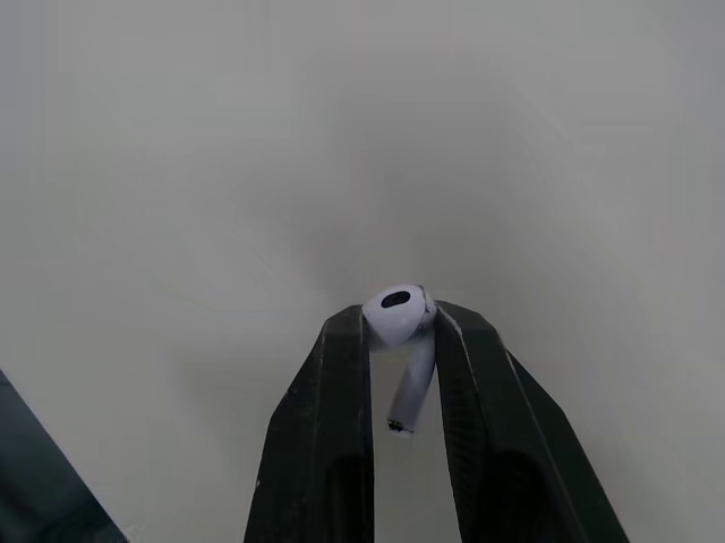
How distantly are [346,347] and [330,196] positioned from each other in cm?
4.6

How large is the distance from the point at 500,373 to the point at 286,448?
0.034m

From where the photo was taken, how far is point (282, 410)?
67 millimetres

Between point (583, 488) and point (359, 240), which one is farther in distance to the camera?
point (359, 240)

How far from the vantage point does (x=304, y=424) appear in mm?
64

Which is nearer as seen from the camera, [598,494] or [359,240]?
[598,494]

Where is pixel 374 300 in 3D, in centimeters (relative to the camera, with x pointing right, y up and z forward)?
(0.2, -0.5, 9.0)

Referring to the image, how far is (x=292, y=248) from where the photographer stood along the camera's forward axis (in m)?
0.108

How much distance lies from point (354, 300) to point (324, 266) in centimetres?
1.1

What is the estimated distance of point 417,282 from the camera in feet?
0.355

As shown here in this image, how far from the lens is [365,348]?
75 millimetres

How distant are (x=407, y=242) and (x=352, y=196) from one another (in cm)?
1.7

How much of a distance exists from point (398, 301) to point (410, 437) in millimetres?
29

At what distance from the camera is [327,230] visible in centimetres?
10.7

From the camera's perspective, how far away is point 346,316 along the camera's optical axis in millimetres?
84

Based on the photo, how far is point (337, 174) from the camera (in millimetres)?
106

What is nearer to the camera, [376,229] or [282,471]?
[282,471]

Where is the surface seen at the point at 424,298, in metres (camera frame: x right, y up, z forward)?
(0.012, -0.005, 0.090)

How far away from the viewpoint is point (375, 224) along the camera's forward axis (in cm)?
10.7

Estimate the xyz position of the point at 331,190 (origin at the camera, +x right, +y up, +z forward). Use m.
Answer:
(-0.008, 0.020, 0.107)
